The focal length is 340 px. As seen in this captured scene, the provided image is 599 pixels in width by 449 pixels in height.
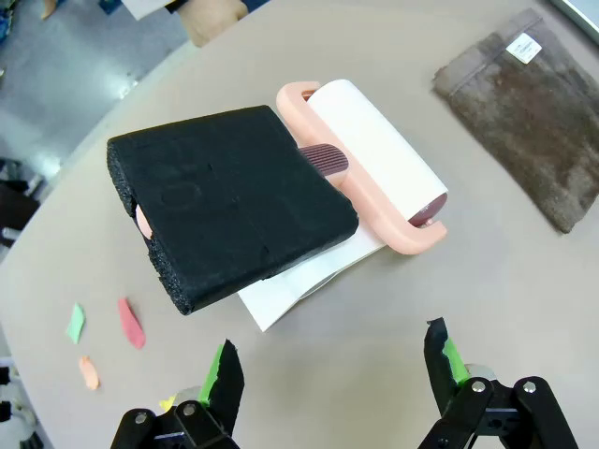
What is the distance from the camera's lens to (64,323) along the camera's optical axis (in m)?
0.279

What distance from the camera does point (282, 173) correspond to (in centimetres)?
14.8

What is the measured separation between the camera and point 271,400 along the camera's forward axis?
0.232 metres

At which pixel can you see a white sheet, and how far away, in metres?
(282, 303), 0.209 metres

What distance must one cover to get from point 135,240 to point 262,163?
186 millimetres

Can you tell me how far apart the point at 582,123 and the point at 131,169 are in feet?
1.073

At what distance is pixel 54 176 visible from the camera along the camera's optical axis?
1598 mm

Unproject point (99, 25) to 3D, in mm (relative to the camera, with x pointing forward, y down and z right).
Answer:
(1459, -1173, -1149)

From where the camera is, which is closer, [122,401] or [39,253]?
[122,401]

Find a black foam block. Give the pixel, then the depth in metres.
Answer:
(229, 200), 0.130 metres

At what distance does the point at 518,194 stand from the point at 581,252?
0.075 metres

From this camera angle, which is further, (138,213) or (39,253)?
(39,253)

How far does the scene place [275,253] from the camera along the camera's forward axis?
12.6cm

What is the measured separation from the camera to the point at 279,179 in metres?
0.145

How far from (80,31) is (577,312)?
2.315m

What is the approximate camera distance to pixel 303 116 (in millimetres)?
197

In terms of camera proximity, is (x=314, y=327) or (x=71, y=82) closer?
(x=314, y=327)

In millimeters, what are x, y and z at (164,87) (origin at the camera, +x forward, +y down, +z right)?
(302, -142, -136)

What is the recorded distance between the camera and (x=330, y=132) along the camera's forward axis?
0.198 meters
